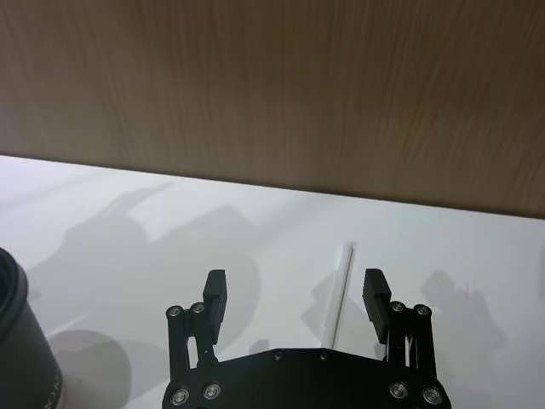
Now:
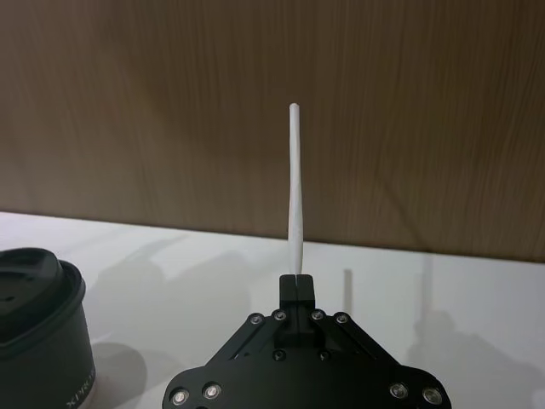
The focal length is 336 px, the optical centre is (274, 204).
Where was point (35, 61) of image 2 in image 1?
out of view
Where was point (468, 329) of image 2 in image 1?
[521, 311]
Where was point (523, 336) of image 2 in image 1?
out of view
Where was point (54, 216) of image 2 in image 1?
[7, 155]
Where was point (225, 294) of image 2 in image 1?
[224, 262]
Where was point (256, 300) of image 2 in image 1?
[263, 271]
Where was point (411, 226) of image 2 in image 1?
[449, 178]
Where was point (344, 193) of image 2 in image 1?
[371, 137]
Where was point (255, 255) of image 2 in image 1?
[258, 210]
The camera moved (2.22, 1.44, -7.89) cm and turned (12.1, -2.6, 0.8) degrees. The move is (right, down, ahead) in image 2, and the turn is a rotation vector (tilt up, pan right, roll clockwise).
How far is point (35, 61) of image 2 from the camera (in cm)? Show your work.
Match in image 1: out of view, so can't triangulate
Depth: about 40.9 cm
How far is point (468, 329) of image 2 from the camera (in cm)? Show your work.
Match in image 1: (521, 311)
Lens distortion: small
Corrected for the turn = (521, 311) rotated by (-12.1, 2.6, -0.8) degrees = (574, 398)
Disparity in x = 574 - 468 = 106 px
Pixels from centre = 574 - 274 = 300 px
Depth = (focal length * move right - pixels from centre * move ahead) / disparity = (336 * 2.22 - 300 * (-7.89)) / 106 = (745.92 - (-2367)) / 106 = 3112.92 / 106 = 29.4 cm
